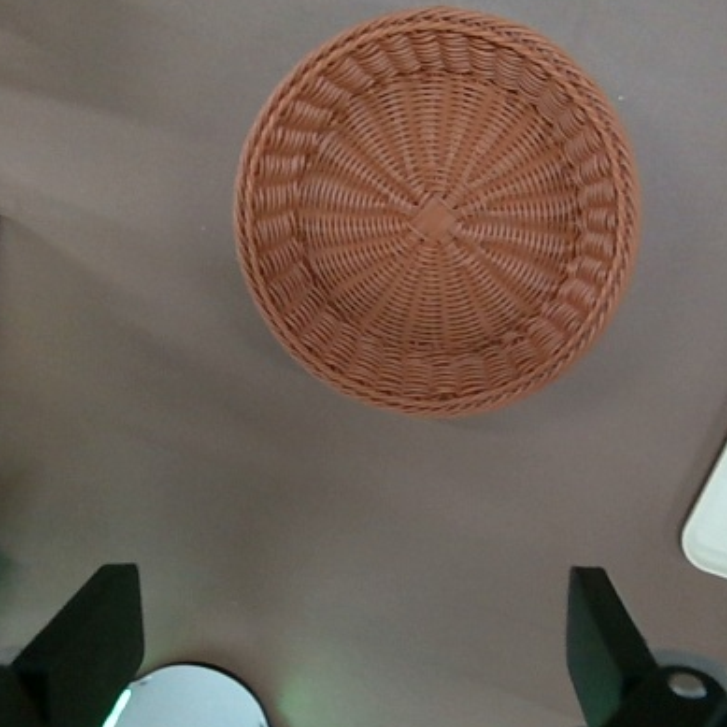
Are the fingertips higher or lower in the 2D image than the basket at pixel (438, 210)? In the 2D image, the fingertips appear lower than the basket at pixel (438, 210).
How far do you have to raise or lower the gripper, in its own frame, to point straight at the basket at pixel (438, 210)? Go 8.8cm up.
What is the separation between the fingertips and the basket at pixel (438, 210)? 42.8cm from the fingertips.
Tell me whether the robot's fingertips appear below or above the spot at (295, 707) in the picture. In the picture, the robot's fingertips are above the spot at (295, 707).
